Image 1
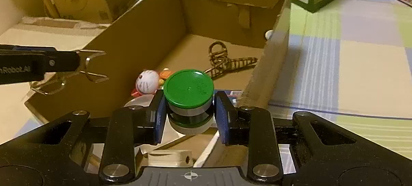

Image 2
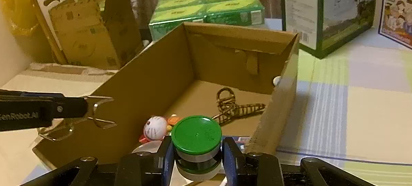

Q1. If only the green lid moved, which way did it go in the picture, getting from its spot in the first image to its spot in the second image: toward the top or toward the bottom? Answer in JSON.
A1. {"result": "toward the bottom"}

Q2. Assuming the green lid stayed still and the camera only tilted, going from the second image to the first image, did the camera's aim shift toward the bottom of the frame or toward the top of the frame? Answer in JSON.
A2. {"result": "toward the bottom of the frame"}

